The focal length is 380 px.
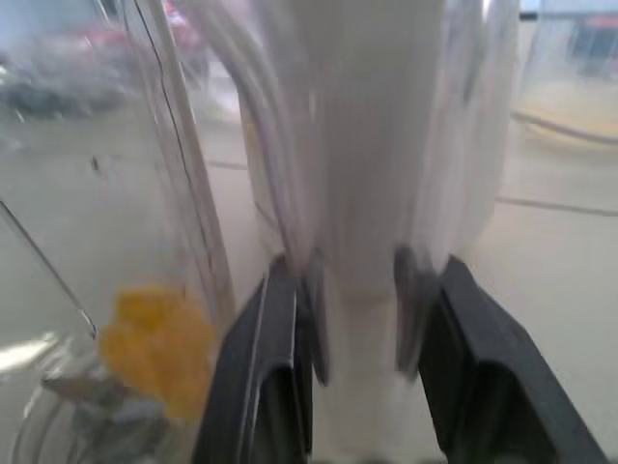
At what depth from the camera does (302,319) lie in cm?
6.8

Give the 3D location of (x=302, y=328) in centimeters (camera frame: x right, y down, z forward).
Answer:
(-0.1, 1.7, 6.8)

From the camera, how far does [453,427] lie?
0.065 meters

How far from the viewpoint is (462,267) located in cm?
7.2

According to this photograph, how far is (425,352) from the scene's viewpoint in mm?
73

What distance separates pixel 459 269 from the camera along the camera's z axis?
72mm

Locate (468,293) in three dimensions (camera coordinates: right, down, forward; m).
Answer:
(0.029, 0.011, 0.067)

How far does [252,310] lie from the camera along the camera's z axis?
66mm

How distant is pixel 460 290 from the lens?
68mm

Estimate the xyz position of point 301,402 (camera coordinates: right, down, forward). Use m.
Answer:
(-0.001, 0.029, 0.064)

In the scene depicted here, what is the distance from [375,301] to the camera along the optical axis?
73mm

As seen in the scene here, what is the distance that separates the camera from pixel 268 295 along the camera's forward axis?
0.225ft
